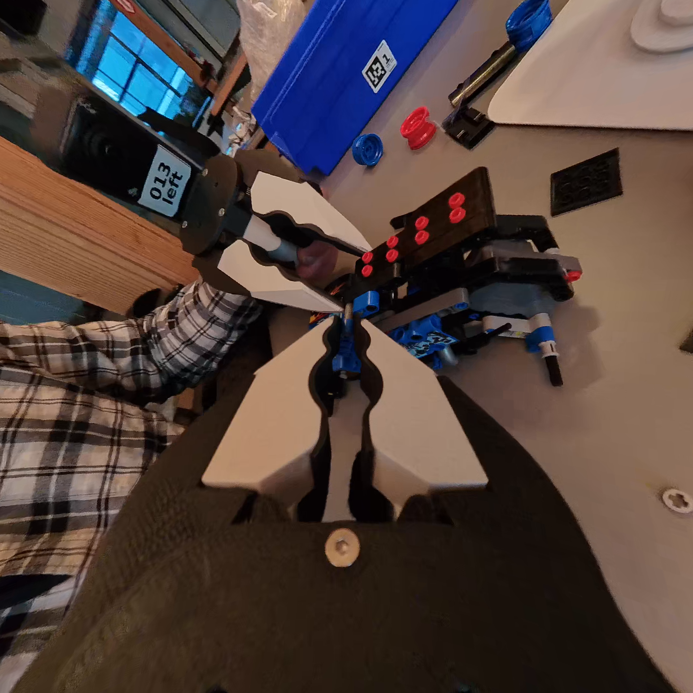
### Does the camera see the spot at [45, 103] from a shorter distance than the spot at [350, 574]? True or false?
false

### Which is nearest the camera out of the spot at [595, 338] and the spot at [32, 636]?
the spot at [595, 338]

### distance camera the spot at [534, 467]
67 mm

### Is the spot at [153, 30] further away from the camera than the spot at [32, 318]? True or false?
true

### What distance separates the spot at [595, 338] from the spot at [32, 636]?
382 mm

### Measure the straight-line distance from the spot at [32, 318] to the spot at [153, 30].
3433 mm

